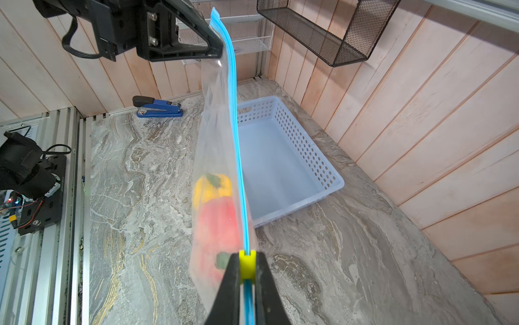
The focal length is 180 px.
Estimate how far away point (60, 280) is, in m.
0.35
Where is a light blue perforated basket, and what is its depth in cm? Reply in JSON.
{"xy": [290, 176], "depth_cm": 51.9}
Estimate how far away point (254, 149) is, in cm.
57.1
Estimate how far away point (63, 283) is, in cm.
34.8
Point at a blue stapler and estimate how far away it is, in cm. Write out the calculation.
Location: (154, 107)
Edges: (135, 106), (180, 106)
Apparent size = 180 − 135 = 45 px
Actual size ≈ 14.4 cm
Depth = focal length × actual size / apparent size = 180 × 14.4 / 45 = 57.6 cm
